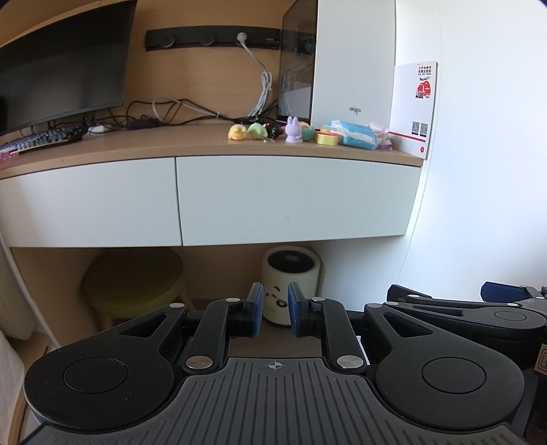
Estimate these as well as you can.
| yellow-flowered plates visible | 0. |
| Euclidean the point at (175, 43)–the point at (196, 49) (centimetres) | 8 |
